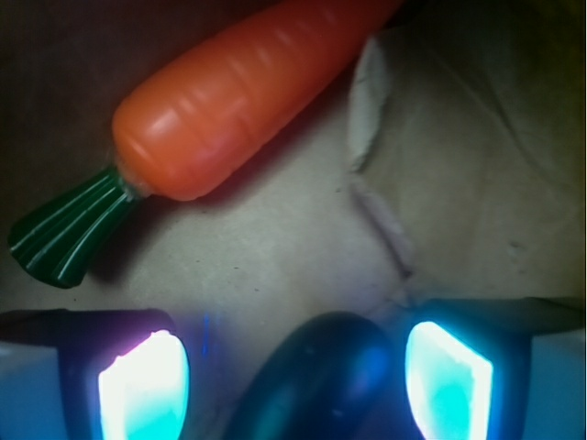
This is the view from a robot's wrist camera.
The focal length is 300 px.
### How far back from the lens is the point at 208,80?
Roughly 6.4 cm

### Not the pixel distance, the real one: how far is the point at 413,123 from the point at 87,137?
Roughly 8.7 cm

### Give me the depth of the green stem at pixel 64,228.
Roughly 6.7 cm

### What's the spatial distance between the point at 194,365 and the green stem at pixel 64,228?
Roughly 4.6 cm

